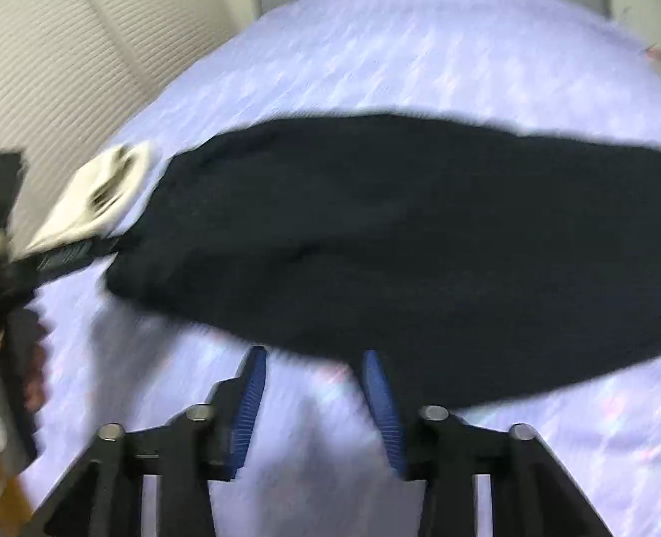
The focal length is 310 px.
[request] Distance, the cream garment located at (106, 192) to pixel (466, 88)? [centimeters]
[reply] 53.5
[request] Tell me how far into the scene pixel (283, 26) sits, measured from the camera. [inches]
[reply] 34.1
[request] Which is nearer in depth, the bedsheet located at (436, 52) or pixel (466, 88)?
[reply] pixel (466, 88)
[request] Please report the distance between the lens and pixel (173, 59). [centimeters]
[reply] 130.3
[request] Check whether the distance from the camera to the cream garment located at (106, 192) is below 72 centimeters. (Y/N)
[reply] Y
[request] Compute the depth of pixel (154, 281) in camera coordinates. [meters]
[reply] 0.253
